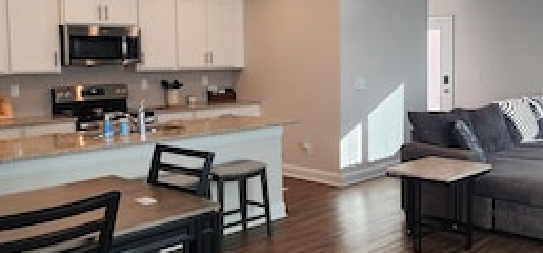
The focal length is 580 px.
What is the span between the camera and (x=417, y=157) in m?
4.86

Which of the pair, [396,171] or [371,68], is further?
[371,68]

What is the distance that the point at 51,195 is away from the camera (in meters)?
2.88

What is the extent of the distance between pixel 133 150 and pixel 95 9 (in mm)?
2371

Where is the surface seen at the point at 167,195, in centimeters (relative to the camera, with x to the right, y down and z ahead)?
(-40, 28, 265)

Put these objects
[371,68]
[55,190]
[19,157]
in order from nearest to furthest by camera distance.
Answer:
[55,190]
[19,157]
[371,68]

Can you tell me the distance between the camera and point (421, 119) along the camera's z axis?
4.97 meters

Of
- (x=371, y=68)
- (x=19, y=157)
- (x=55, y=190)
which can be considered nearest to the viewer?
(x=55, y=190)

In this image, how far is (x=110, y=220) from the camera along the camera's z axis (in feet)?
6.49

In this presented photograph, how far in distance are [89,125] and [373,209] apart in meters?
2.70

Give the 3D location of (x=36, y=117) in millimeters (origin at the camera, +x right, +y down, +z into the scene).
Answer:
(-2115, -111, 6309)

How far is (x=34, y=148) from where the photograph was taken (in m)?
3.91

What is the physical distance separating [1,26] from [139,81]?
1.48m

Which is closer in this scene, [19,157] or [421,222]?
[19,157]

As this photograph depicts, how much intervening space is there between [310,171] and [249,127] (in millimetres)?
2009

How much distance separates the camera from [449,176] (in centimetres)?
397

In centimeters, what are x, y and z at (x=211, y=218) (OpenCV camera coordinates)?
(-20, 35, 242)

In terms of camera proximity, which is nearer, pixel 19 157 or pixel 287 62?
pixel 19 157

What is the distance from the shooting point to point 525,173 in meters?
4.18

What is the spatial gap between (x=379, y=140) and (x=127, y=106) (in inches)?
108

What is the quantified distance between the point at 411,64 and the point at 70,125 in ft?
11.8

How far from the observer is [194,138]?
449 cm

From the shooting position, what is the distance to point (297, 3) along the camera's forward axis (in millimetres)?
6435
